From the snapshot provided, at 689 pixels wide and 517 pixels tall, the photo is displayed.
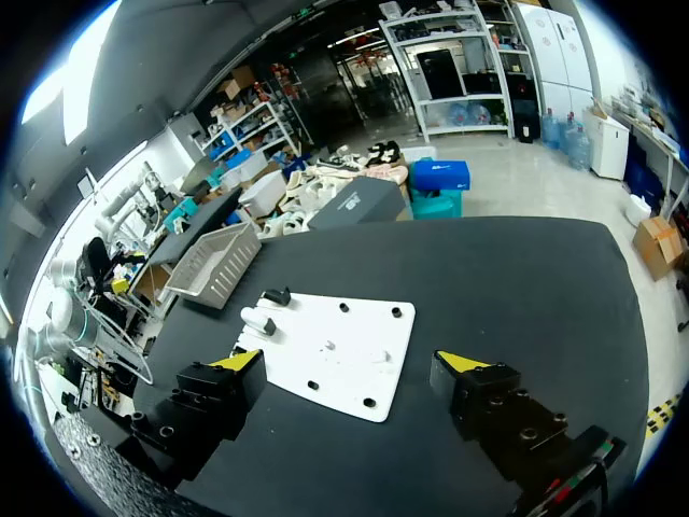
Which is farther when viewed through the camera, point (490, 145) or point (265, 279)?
point (490, 145)

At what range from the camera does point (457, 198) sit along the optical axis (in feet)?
3.686

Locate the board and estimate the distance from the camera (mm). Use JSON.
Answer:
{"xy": [345, 350], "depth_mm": 287}

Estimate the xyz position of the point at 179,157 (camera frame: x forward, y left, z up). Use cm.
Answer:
(333.7, 357.0, 236.8)

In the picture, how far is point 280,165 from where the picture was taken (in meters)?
3.063

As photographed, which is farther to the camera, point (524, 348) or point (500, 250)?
point (500, 250)

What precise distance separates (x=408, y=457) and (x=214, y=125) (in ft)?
16.715

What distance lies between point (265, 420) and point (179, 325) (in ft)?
1.565

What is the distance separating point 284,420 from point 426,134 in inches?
125.04

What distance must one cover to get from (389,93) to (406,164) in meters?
3.121

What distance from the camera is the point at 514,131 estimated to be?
73.03 inches

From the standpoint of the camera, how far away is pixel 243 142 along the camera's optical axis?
3.371 m

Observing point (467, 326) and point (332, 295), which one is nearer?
point (467, 326)

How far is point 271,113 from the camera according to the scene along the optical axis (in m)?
2.835

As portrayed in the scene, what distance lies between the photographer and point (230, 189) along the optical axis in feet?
8.373

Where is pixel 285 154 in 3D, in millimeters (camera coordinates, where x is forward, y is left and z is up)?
(3211, 1018, 1862)

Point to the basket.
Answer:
(215, 265)

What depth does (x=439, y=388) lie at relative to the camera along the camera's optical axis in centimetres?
9.7

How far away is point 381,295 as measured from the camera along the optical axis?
1.088 feet
